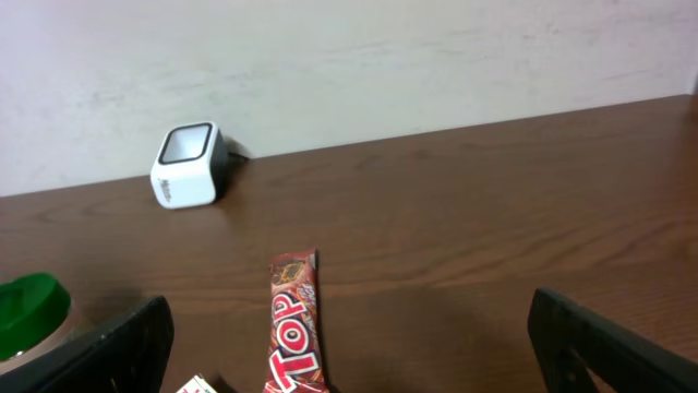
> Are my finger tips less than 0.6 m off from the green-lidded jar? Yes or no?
yes
